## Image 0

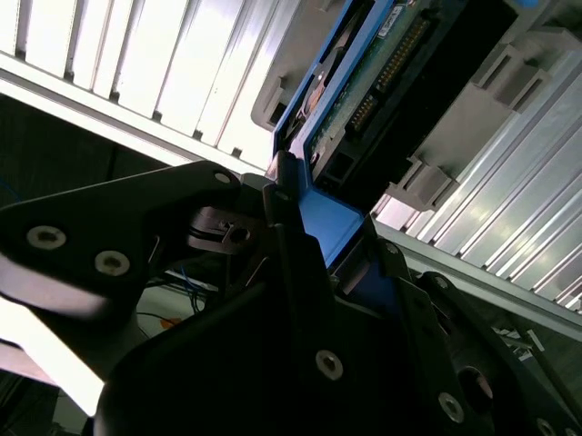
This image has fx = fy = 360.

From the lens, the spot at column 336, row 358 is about 0.068 m away.
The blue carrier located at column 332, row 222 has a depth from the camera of 0.137 m.
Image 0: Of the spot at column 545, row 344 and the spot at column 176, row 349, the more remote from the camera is the spot at column 545, row 344.
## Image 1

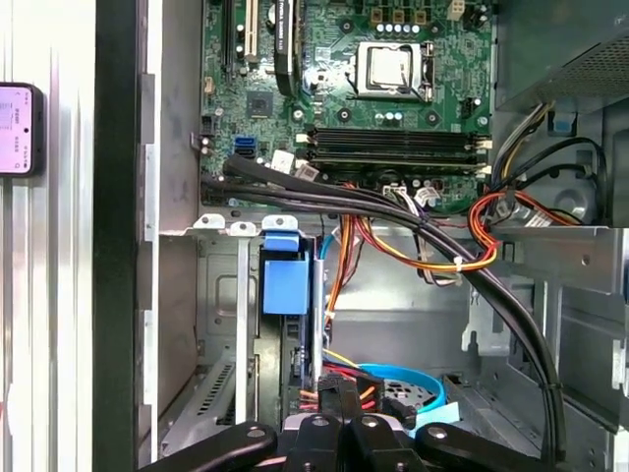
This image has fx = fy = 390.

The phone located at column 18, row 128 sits 0.324 m from the camera.
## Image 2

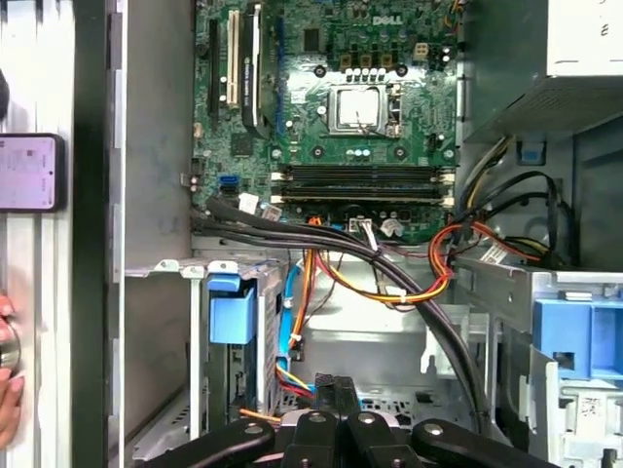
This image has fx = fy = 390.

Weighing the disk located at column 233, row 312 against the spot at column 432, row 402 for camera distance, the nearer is the disk located at column 233, row 312.
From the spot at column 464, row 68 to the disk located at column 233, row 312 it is 0.300 m.
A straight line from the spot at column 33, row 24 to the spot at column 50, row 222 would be 0.206 m long.
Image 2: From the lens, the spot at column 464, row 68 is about 0.350 m away.
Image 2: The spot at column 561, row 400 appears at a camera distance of 0.200 m.
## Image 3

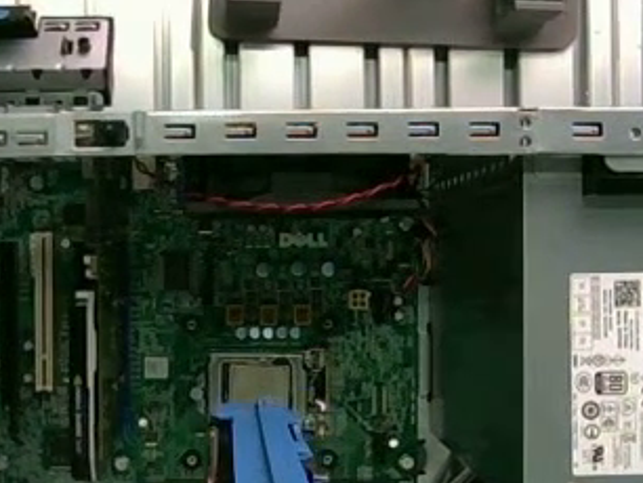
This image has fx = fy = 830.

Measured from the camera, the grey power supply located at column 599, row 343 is 0.329 m away.
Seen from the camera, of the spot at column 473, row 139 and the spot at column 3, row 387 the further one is the spot at column 3, row 387.
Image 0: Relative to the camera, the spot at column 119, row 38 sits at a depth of 0.299 m.
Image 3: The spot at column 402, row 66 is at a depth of 0.482 m.
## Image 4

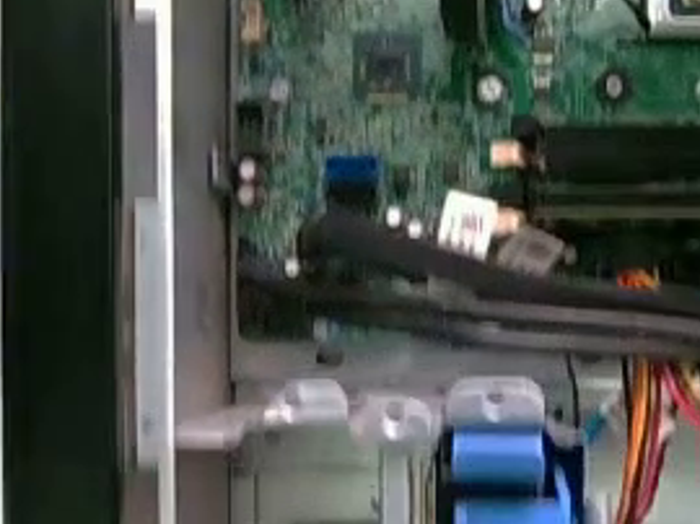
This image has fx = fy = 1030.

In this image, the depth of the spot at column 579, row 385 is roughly 0.274 m.
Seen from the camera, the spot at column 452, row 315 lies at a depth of 0.252 m.
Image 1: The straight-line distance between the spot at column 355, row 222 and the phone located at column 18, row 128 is 0.295 m.
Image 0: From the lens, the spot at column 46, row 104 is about 0.323 m away.
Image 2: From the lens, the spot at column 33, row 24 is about 0.396 m away.
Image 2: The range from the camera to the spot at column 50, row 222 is 0.398 m.
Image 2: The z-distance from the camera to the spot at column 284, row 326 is 0.300 m.
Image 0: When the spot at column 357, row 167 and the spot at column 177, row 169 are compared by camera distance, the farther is the spot at column 357, row 167.
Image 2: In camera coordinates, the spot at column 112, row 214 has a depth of 0.216 m.
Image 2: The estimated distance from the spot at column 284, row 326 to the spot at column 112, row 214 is 0.149 m.
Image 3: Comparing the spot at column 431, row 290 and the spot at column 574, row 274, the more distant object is the spot at column 431, row 290.
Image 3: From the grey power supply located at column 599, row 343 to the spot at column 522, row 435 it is 0.046 m.
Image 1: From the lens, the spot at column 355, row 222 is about 0.274 m away.
